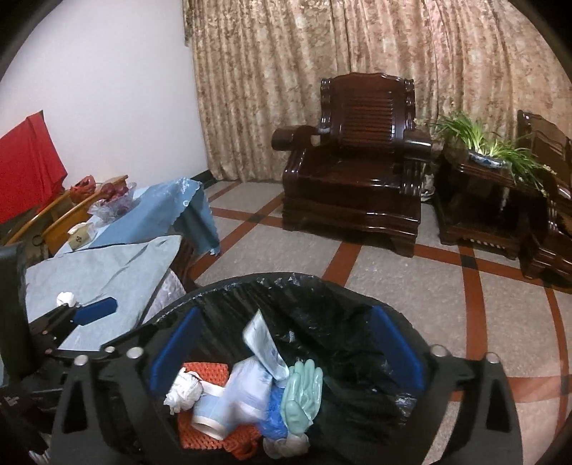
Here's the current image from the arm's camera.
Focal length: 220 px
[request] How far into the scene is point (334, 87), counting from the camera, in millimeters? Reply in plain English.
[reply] Measured from the camera, point (334, 87) is 1287 mm away.
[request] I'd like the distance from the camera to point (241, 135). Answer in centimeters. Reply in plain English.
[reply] The camera is separated from point (241, 135) by 206 cm.
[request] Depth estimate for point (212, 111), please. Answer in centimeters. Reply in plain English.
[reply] The depth of point (212, 111) is 205 cm.
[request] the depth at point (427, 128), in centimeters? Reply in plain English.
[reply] The distance between the lens and point (427, 128) is 116 cm.
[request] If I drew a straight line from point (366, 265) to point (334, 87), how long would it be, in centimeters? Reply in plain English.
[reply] Measured point to point, point (366, 265) and point (334, 87) are 129 cm apart.
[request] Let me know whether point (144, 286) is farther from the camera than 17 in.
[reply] No
